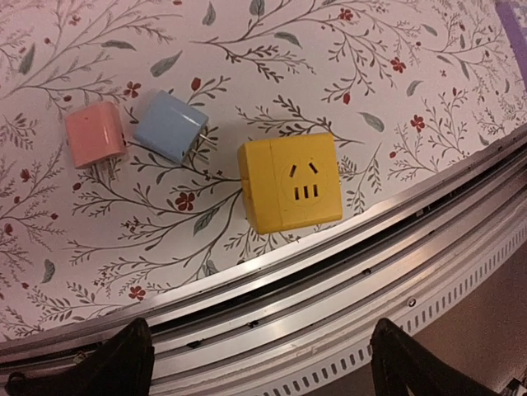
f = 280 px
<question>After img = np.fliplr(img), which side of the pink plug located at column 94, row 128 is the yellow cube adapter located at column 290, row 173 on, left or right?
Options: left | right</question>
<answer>left</answer>
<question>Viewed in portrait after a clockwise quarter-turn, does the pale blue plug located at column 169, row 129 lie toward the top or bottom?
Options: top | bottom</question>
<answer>top</answer>
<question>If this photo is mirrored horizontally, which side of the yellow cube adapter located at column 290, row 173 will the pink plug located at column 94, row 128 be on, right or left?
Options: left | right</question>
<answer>right</answer>
